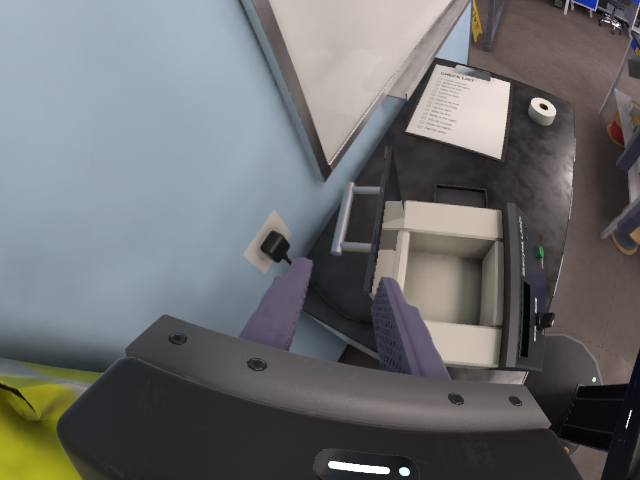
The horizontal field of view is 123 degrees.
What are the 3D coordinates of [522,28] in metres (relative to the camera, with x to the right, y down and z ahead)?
(2.257, -2.357, 2.186)

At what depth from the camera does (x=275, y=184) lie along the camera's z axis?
39.2 centimetres

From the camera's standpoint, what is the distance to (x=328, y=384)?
0.206 feet

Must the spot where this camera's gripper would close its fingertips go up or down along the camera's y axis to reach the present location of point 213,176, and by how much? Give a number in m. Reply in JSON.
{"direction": "up", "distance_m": 0.095}

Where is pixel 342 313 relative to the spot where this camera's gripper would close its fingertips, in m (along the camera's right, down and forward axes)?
(0.021, 0.086, 0.270)

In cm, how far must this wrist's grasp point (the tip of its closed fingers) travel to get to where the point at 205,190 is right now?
19.1

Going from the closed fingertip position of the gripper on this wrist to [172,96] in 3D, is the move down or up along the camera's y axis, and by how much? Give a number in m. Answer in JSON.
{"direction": "up", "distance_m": 0.151}

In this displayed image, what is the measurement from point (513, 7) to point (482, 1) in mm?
428

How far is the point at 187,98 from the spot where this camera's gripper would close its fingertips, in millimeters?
207

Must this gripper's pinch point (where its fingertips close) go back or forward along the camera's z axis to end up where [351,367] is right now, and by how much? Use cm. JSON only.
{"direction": "back", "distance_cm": 11.2}

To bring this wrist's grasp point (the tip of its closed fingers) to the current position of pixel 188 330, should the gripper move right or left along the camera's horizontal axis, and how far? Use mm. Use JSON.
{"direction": "left", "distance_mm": 48}

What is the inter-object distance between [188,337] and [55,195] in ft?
0.642

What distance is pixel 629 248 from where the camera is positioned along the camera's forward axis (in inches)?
42.45

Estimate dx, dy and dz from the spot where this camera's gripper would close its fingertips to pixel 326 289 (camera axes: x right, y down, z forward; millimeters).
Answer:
(-3, 54, 308)

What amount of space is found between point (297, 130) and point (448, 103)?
43.8cm

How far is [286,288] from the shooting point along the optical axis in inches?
5.20

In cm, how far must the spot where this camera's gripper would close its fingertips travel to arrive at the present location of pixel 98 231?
20.4

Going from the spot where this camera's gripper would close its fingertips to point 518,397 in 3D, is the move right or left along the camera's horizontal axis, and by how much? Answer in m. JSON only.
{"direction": "right", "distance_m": 0.043}

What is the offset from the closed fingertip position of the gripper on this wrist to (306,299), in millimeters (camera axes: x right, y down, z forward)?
(-37, 71, 308)

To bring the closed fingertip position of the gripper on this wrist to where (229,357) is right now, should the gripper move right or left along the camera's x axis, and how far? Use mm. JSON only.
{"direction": "left", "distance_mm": 35}
